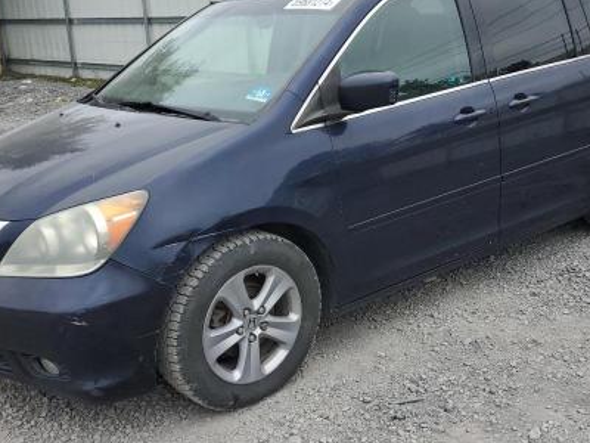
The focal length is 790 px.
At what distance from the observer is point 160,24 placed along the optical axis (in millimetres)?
13720

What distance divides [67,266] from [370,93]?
1429mm

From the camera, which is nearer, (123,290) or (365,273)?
(123,290)

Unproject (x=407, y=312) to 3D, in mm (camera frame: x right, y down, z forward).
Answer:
(604, 483, 4230)

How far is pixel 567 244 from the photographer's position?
5.06 metres

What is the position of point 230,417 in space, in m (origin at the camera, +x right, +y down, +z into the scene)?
(-0.26, 0.80, 3.31)

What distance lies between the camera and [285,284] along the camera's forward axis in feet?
11.0

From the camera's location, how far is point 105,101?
4.17 m

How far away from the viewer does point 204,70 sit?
400 cm

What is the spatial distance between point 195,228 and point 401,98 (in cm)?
128

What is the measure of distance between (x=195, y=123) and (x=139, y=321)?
3.16 feet

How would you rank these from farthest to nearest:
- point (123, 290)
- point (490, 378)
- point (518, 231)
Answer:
1. point (518, 231)
2. point (490, 378)
3. point (123, 290)

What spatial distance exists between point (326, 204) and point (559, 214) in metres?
1.87

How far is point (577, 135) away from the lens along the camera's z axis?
4.52m

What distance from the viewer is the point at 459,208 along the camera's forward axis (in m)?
3.95

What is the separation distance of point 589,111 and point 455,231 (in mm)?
1300

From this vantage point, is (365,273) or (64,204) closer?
(64,204)

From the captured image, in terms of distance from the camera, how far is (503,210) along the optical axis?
419 centimetres

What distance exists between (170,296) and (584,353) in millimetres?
1957

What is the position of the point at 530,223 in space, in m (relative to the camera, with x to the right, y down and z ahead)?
(1.33, 0.01, 4.42)

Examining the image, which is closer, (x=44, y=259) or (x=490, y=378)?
(x=44, y=259)

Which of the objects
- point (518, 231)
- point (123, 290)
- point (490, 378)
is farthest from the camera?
point (518, 231)

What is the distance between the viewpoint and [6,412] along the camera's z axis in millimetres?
3461
